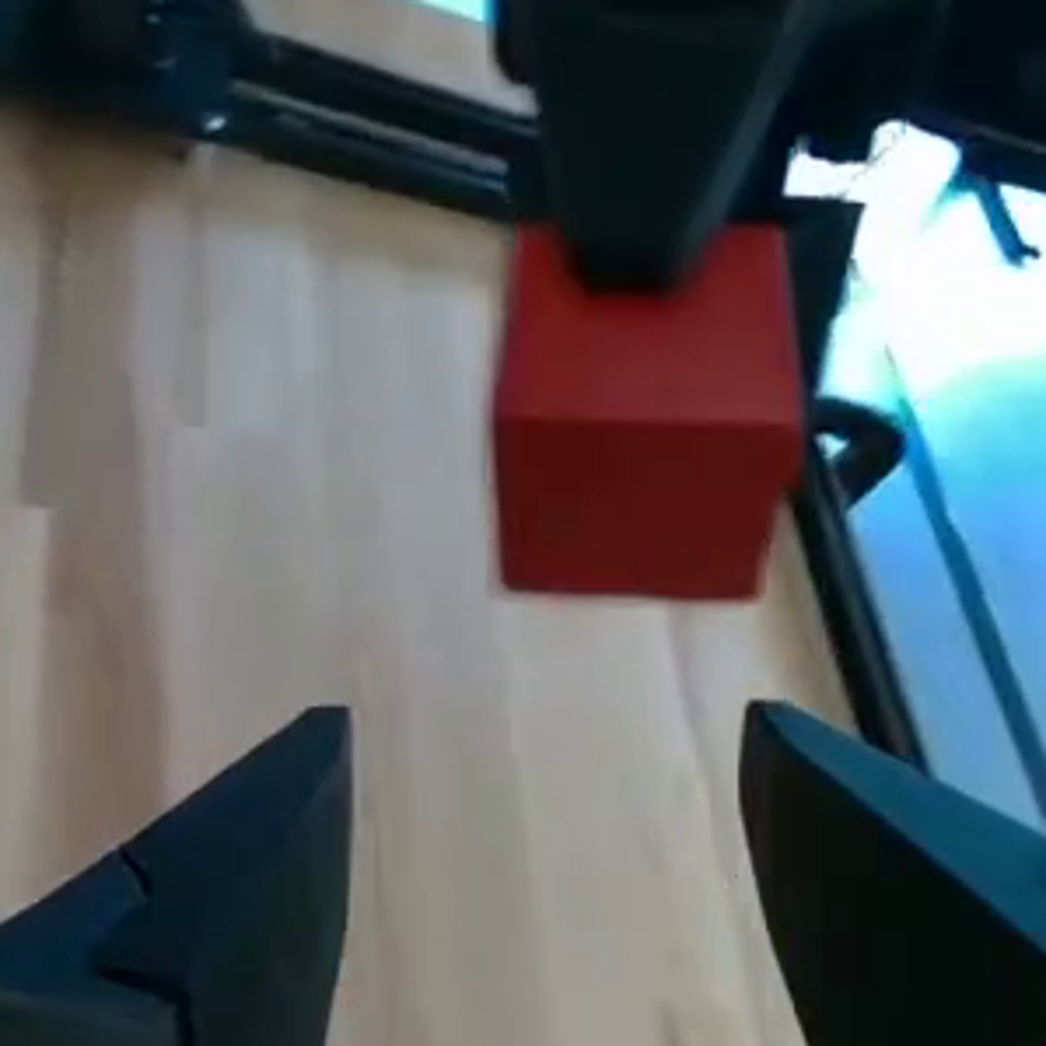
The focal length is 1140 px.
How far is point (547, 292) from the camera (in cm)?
12.5
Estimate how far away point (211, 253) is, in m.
0.519
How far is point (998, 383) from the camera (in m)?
2.686
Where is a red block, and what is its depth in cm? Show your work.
Pixel: (645, 390)
Edge pixels: (495, 414), (802, 414)
Apparent span = 802 - 495 = 307 px
True span: about 3.1 cm
Distance from the camera = focal length * true span / apparent span = 1140 * 3.1 / 307 = 11.5 cm
